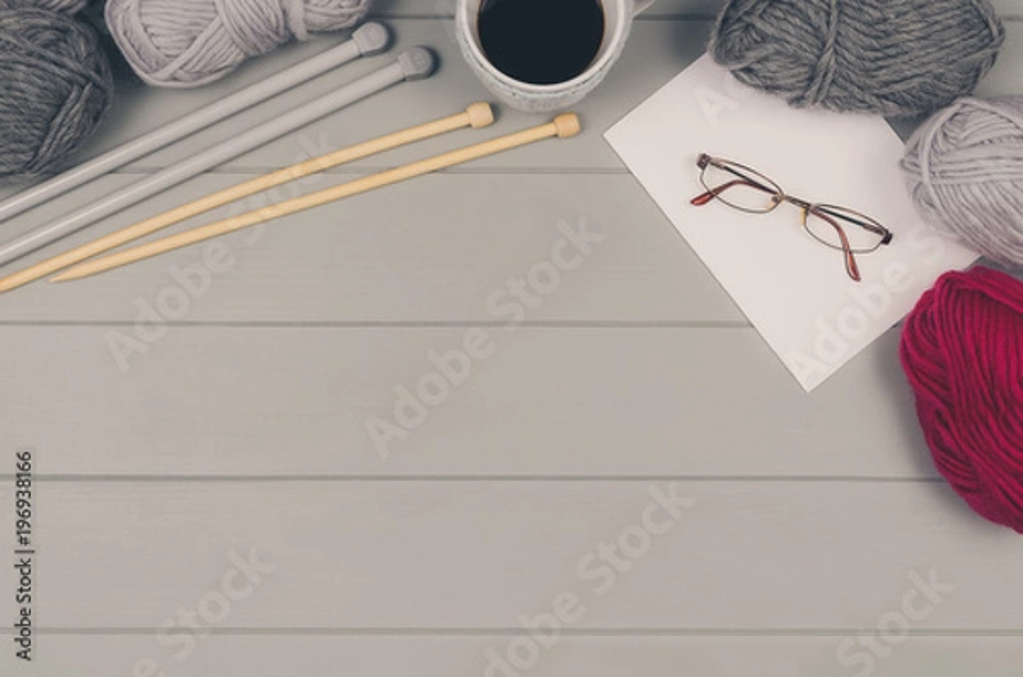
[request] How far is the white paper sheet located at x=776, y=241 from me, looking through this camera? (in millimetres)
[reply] Somewhere near 911 millimetres.
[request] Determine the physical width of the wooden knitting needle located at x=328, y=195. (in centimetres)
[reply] About 0.7 centimetres, judging by the image.
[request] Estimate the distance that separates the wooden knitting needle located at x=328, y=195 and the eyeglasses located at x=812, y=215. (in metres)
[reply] ~0.312 metres
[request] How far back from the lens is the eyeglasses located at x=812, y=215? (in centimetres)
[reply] About 90.9 centimetres from the camera.
